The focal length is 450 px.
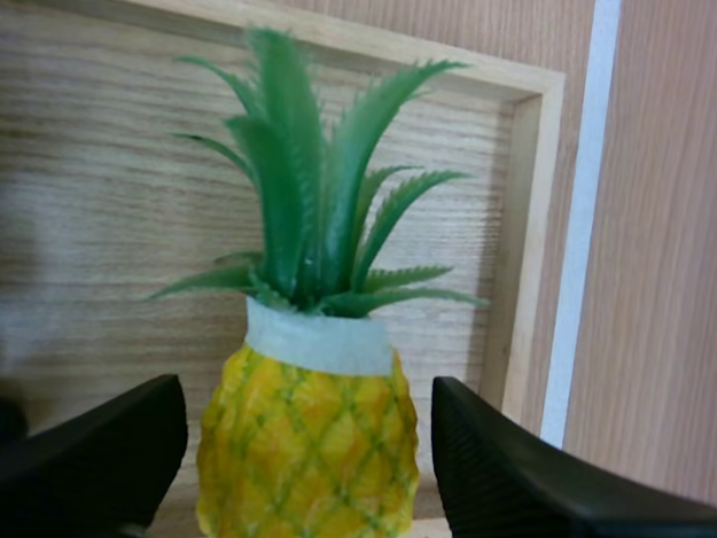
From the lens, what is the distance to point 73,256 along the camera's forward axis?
0.414 ft

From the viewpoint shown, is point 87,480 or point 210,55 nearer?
point 87,480

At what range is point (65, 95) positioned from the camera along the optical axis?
121 mm

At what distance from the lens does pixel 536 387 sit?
0.185 m

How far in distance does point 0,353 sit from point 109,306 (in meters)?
0.031

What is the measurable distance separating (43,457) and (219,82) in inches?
4.17

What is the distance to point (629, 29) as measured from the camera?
177 mm

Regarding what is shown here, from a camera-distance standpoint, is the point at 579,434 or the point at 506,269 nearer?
the point at 506,269

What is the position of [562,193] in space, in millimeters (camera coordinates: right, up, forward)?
(82, 30, 178)

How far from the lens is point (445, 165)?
0.153 m

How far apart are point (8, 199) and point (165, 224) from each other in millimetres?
40

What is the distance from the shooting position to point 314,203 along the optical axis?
94 mm

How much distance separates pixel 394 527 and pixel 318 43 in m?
0.126

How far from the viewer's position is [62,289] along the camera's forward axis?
126 millimetres

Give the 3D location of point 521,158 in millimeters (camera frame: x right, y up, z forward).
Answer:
(56, 38, 152)

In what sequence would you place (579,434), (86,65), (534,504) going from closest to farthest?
(534,504) → (86,65) → (579,434)

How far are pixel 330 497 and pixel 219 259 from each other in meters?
0.077

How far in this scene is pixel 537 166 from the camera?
0.146 metres

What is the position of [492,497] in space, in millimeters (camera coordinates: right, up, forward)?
(23, -39, 74)

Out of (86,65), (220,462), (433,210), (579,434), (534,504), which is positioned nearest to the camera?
(534,504)

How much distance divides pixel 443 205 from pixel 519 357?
58mm

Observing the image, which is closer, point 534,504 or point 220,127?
point 534,504

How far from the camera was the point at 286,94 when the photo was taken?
84mm
